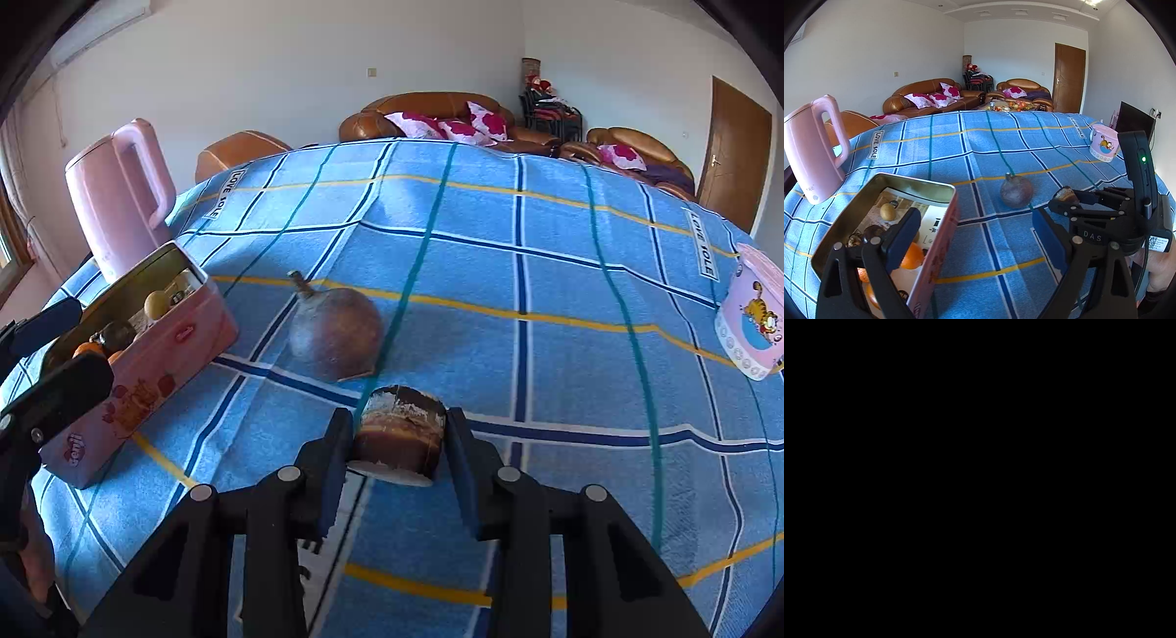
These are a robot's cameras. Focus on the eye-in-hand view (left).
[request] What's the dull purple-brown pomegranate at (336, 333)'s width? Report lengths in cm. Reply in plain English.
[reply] To fit around the dull purple-brown pomegranate at (336, 333), the fingers should spread 5 centimetres.
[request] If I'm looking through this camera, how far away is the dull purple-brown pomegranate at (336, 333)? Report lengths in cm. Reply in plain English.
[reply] From the lens, the dull purple-brown pomegranate at (336, 333) is about 13 centimetres away.
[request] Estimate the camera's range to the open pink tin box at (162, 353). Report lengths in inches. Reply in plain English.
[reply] The range from the camera to the open pink tin box at (162, 353) is 6 inches.
